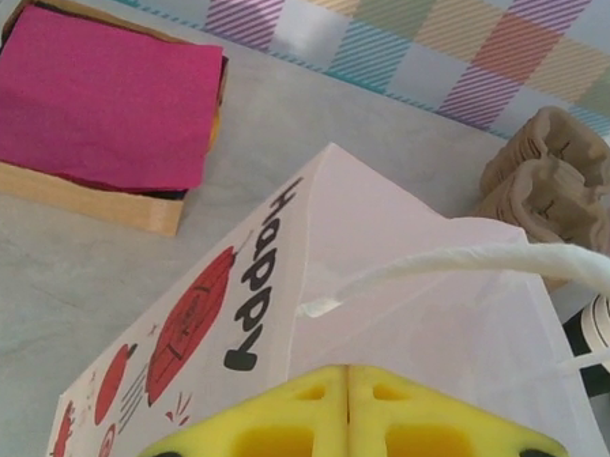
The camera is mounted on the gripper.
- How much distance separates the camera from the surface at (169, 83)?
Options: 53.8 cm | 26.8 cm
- 53.8 cm
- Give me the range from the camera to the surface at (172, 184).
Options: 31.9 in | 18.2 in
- 18.2 in
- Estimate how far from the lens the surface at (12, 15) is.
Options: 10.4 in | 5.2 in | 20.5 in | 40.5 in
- 20.5 in
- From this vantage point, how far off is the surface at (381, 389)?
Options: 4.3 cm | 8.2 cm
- 8.2 cm
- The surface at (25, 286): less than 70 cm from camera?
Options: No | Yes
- Yes
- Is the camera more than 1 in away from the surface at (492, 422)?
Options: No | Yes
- Yes
